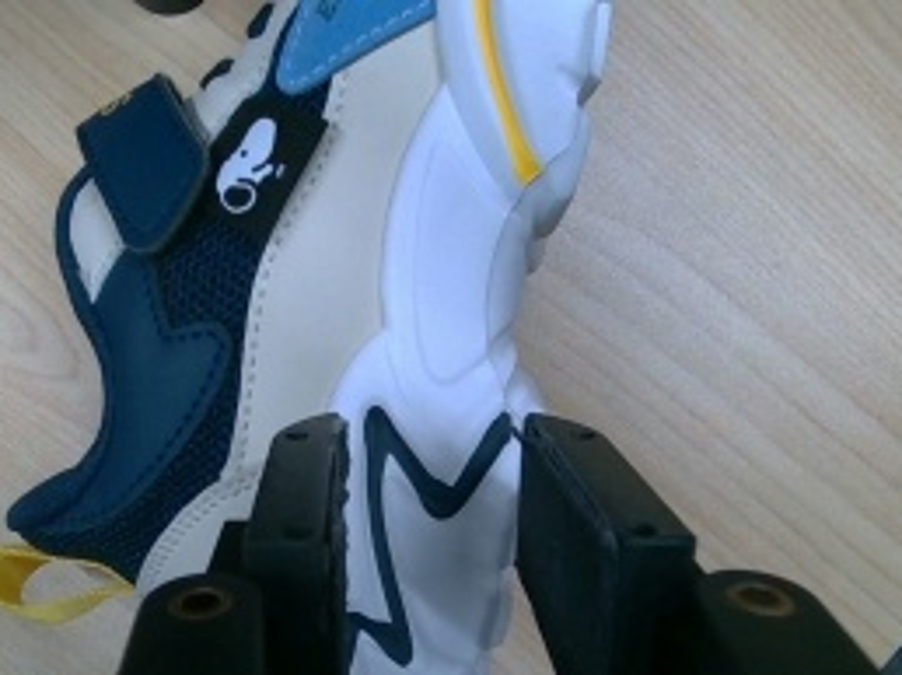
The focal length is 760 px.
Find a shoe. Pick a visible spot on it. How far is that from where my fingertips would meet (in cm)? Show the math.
Where the fingertips would meet: pixel (429, 463), depth ≈ 11.2 cm
Shoe: pixel (305, 218), depth ≈ 12.6 cm
Ahead = object depth - fingertip depth = 12.6 - 11.2 = 1.4 cm
Right of the fingertips ≈ -1.9 cm
Down from the fingertips ≈ -4.0 cm
Straight-line distance = sqrt(ahead^2 + right^2 + down^2) = sqrt(1.4^2 + (-1.9)^2 + (-4.0)^2) = 4.6 cm
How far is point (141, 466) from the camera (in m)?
0.135
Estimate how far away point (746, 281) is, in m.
0.204
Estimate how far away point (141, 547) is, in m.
0.144
